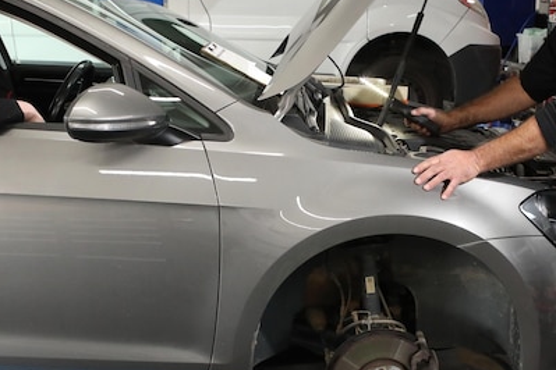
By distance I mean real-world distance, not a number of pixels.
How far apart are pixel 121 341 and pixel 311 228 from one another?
0.61 meters

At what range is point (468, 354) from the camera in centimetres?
255

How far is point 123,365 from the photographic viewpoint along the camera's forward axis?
2.31 metres

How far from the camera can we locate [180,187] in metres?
2.17

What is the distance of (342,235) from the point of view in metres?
2.21

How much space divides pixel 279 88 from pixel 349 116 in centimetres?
55

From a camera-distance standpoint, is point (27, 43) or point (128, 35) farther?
point (27, 43)

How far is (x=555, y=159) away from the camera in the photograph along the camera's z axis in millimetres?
2802

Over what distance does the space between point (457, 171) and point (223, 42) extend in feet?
3.86

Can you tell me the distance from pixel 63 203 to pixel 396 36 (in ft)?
13.6

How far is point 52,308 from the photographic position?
7.38 ft

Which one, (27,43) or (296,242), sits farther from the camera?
(27,43)

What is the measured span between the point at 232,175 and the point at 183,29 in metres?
0.94

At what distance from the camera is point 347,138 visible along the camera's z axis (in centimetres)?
241

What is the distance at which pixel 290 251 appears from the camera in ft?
7.26

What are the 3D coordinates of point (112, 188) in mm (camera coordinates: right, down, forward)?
(-429, 10, 2164)

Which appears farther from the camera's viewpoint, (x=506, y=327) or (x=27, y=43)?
(x=27, y=43)

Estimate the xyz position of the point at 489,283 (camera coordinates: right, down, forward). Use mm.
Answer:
(619, 287, 2418)

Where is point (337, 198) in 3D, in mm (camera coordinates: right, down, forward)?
(158, 35, 2195)

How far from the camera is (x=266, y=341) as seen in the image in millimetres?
2411

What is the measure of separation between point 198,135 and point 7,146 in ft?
1.63
